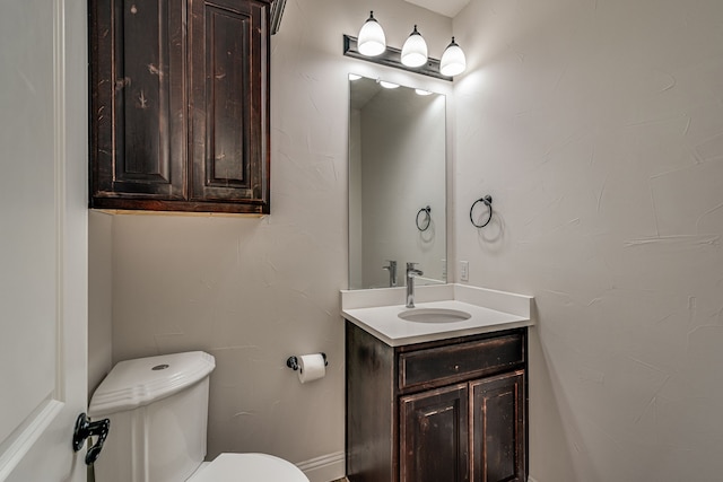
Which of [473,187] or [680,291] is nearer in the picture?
[680,291]

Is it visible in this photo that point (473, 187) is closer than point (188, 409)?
No

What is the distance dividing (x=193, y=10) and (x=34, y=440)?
4.32 ft

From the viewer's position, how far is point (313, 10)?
1717 millimetres

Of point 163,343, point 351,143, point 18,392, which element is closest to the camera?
point 18,392

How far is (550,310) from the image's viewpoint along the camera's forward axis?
152cm

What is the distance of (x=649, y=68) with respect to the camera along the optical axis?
1.17m

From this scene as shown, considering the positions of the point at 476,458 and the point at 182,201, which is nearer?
the point at 182,201

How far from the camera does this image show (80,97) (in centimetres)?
70

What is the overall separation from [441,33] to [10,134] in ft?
7.29

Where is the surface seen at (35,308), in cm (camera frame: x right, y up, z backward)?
(-48, -10, -49)

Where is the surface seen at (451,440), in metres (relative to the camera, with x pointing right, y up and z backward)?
(0.38, -0.85, -1.42)

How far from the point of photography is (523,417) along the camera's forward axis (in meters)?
1.60

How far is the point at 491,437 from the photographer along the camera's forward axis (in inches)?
59.4

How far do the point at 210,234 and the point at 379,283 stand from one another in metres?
0.92

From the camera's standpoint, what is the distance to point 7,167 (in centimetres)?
41

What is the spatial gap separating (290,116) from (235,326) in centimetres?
106

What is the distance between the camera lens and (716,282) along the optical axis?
3.36 ft

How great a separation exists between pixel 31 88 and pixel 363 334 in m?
1.41

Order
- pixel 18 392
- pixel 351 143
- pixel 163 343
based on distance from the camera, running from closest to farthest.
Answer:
1. pixel 18 392
2. pixel 163 343
3. pixel 351 143

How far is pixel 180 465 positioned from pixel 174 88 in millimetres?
1333

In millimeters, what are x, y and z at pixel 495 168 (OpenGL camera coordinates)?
(719, 389, -1787)

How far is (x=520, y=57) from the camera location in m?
1.64
